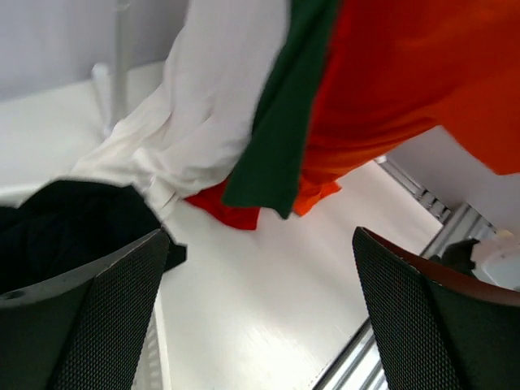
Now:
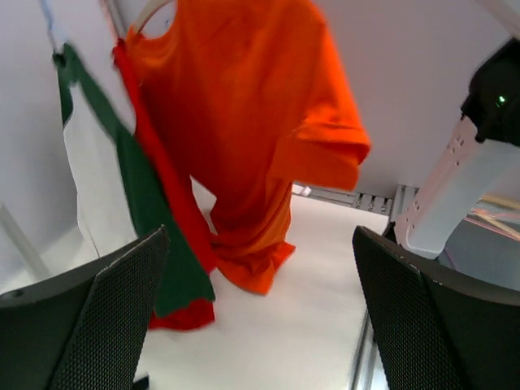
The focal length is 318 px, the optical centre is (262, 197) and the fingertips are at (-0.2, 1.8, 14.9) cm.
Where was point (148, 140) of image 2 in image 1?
[341, 31]
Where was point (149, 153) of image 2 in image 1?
[332, 45]
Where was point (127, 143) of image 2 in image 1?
[322, 28]
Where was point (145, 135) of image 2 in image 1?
[342, 26]
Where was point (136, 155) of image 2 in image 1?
[320, 44]
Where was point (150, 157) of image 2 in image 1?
[331, 49]
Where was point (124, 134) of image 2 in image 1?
[326, 16]
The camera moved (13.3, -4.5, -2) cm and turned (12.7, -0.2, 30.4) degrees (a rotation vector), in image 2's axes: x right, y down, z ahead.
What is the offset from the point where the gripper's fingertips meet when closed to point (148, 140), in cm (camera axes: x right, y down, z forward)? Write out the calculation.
In image 1: (341, 31)
Lens distortion: small
Without the rotation = (341, 31) rotated by (-12.7, 0.2, -30.4) degrees = (266, 95)
Parallax in x = 266 - 148 = 118 px
Pixels from centre = 266 - 262 = 4 px
Depth = (focal length × move right - pixels from centre × move ahead) / parallax = (318 × 13.3 - 4 × (-2)) / 118 = (4229.4 - (-8)) / 118 = 4237.4 / 118 = 35.9 cm
Right of the camera = (x - centre x) × depth / focal length = (148 - 262) × 35.9 / 318 = -12.9 cm
Down from the camera = (y - centre y) × depth / focal length = (140 - 197) × 35.9 / 318 = -6.4 cm
Offset = (right, down, depth) - fingertips = (-12.9, -6.4, 35.9) - (-0.2, 1.8, 14.9) = (-12.7, -8.2, 21.0) cm
Would closing now pinch that exact spot? no
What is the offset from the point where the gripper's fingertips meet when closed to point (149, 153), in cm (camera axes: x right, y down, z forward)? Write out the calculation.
In image 1: (332, 45)
Lens distortion: small
Without the rotation = (332, 45) rotated by (-12.7, 0.2, -30.4) degrees = (265, 109)
Parallax in x = 265 - 149 = 116 px
Pixels from centre = 265 - 262 = 3 px
Depth = (focal length × move right - pixels from centre × move ahead) / parallax = (318 × 13.3 - 3 × (-2)) / 116 = (4229.4 - (-6)) / 116 = 4235.4 / 116 = 36.5 cm
Right of the camera = (x - centre x) × depth / focal length = (149 - 262) × 36.5 / 318 = -13.0 cm
Down from the camera = (y - centre y) × depth / focal length = (153 - 197) × 36.5 / 318 = -5.1 cm
Offset = (right, down, depth) - fingertips = (-13.0, -5.1, 36.5) - (-0.2, 1.8, 14.9) = (-12.8, -6.9, 21.6) cm
Would closing now pinch that exact spot? no
